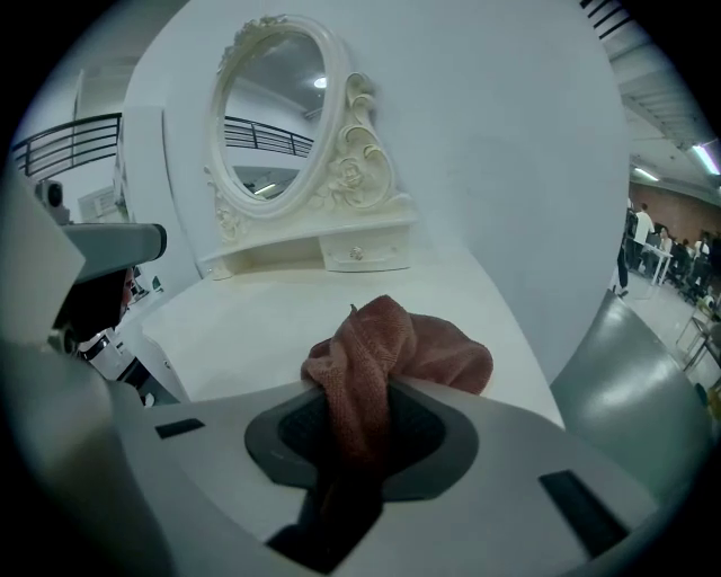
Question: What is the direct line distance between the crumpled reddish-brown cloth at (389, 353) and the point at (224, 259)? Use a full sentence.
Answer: The distance from the crumpled reddish-brown cloth at (389, 353) to the point at (224, 259) is 0.59 meters.

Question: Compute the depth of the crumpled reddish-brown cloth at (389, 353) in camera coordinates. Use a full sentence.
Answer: Along the camera's viewing axis, the crumpled reddish-brown cloth at (389, 353) is 0.10 meters out.

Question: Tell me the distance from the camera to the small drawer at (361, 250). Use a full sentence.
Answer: The small drawer at (361, 250) sits 0.28 meters from the camera.

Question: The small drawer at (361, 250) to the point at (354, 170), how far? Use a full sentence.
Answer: A straight line from the small drawer at (361, 250) to the point at (354, 170) would be 0.19 meters long.

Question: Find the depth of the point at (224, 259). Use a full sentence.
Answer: The distance from the camera to the point at (224, 259) comes out to 0.45 meters.

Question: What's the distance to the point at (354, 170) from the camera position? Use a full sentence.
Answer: The point at (354, 170) has a depth from the camera of 0.32 meters.

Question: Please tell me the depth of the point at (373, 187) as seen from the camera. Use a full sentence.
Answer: The z-distance from the camera to the point at (373, 187) is 0.33 meters.

